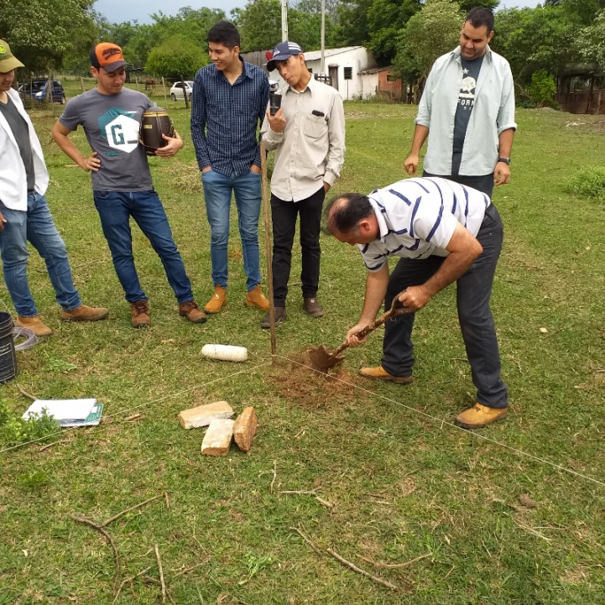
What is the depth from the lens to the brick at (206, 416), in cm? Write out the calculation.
Edges: (179, 422), (231, 407)
Real span across the line of sight ~ 34.0 cm
Span in the image = sqrt((231 - 179)**2 + (422 - 407)**2) = 54 px
Focal length ~ 540 px
Depth = focal length * real span / span in the image = 540 * 34.0 / 54 = 340.0 cm
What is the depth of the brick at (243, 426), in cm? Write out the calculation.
Edges: (251, 406), (240, 450)
Real span across the line of sight ~ 26.0 cm
Span in the image = sqrt((251 - 240)**2 + (450 - 406)**2) = 45 px
Depth = focal length * real span / span in the image = 540 * 26.0 / 45 = 312.0 cm
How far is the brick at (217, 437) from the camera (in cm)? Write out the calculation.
Edges: (218, 418), (217, 456)
Real span across the line of sight ~ 21.5 cm
Span in the image = sqrt((218 - 217)**2 + (456 - 418)**2) = 38 px
Depth = focal length * real span / span in the image = 540 * 21.5 / 38 = 305.5 cm
